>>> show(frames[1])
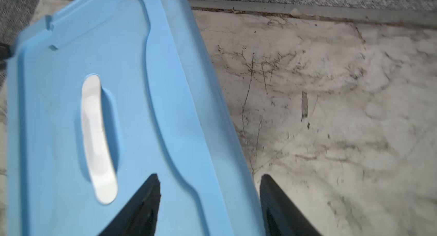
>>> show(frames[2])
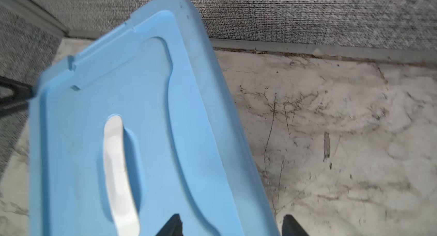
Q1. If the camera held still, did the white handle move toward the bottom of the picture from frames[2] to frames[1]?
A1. No

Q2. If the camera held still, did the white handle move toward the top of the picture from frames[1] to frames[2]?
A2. No

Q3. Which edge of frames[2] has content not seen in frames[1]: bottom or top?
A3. Top

